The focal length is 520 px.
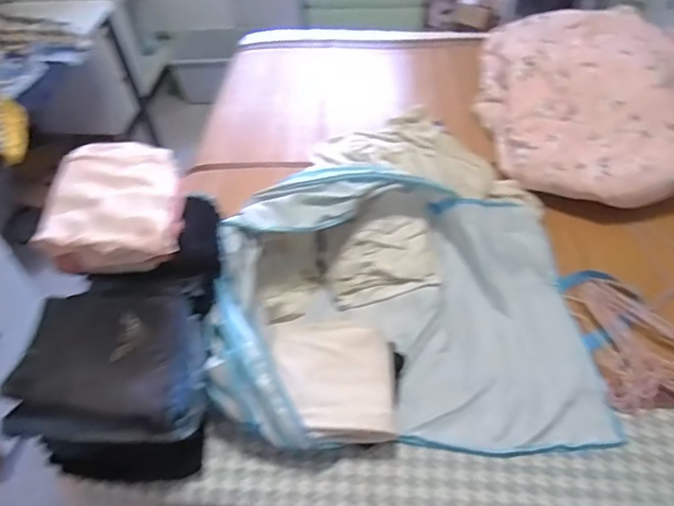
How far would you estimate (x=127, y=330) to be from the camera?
0.95m

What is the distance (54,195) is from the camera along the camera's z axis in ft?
3.11

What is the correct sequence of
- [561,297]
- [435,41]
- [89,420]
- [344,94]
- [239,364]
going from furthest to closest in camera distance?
[435,41], [344,94], [561,297], [239,364], [89,420]

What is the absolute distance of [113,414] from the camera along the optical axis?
853mm

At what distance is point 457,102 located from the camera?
6.121 ft

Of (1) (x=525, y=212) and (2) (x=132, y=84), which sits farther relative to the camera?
(2) (x=132, y=84)

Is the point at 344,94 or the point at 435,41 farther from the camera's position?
the point at 435,41

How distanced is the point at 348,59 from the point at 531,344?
4.396 ft

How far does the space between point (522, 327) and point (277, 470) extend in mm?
614

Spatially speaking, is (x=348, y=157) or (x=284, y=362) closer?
(x=284, y=362)

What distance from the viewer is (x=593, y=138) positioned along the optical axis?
1463 millimetres

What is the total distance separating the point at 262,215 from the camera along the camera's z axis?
45.56 inches

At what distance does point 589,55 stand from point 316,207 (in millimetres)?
976

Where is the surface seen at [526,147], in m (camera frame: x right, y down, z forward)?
(0.534, -0.298, 1.471)

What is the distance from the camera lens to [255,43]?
210.6 cm

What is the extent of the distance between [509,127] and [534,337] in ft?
2.20

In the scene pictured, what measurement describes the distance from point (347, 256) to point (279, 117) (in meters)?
0.75

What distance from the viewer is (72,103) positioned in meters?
1.92

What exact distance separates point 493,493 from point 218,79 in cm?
246.0

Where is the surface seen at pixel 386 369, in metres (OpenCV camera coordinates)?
(0.102, 0.236, 1.064)

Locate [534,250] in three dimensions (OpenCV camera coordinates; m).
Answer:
(0.480, -0.005, 1.271)

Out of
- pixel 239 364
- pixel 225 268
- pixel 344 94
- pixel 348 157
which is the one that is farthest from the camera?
pixel 344 94

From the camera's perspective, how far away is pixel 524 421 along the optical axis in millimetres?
1047
